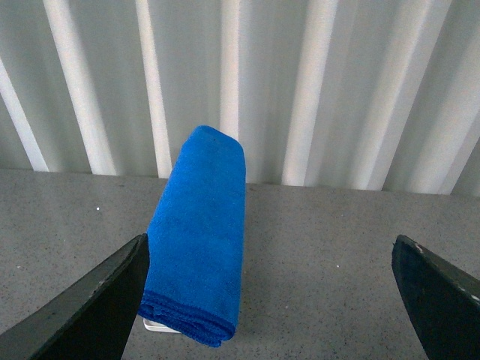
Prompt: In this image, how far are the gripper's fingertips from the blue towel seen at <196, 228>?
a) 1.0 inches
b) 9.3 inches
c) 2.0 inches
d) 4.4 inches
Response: b

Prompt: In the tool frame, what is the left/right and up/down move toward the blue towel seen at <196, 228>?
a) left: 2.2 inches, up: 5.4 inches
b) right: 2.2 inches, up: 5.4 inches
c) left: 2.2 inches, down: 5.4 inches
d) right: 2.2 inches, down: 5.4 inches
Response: c

